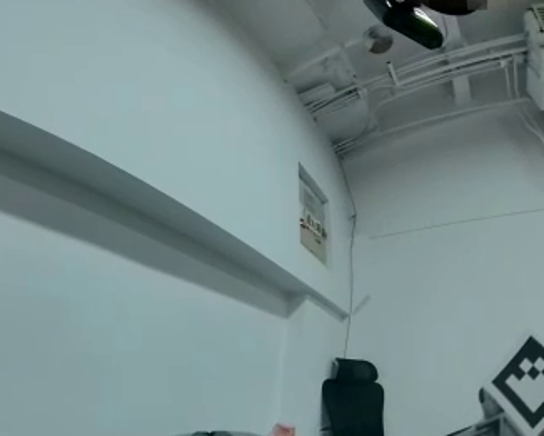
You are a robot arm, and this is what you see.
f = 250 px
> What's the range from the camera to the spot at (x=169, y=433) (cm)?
54.9 centimeters
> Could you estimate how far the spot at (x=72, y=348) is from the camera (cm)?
42.9 centimeters
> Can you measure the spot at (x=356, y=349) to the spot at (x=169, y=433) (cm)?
149.3 centimeters
